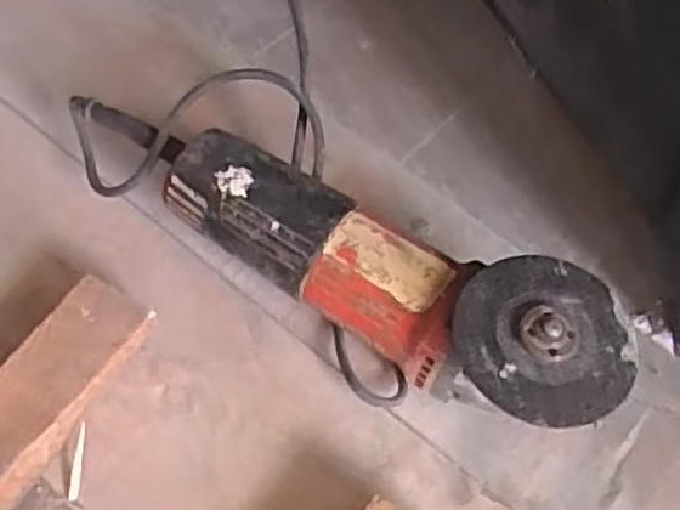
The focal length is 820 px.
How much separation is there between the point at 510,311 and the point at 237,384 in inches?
6.46

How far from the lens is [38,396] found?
0.428 metres

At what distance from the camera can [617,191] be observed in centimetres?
53.5

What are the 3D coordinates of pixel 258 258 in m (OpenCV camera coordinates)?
(-0.045, 0.002, 0.451)

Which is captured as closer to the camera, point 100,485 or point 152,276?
point 100,485

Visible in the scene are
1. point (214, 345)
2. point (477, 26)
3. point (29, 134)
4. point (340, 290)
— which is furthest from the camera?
point (477, 26)

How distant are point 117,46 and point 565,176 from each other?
34.6 centimetres

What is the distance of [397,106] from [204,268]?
199 mm

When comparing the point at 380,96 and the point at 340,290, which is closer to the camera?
the point at 340,290

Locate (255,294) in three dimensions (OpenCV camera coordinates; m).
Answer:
(-0.051, 0.024, 0.502)

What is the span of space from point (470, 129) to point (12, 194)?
0.317m

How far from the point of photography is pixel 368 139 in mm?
590

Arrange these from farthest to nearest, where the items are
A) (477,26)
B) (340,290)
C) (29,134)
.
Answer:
(477,26) → (29,134) → (340,290)

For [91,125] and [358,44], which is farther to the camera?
[358,44]

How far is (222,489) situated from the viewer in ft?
1.428

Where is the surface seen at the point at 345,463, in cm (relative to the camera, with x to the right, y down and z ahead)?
(0.3, 11.3, 44.5)

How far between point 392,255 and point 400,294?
0.023 meters

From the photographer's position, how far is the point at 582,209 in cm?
54.6

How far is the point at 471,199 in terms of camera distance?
571mm

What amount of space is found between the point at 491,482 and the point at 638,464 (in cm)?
8.4

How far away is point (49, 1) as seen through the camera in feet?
2.158

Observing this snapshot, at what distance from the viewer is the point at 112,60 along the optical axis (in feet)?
2.022

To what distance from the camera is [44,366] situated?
1.440 ft
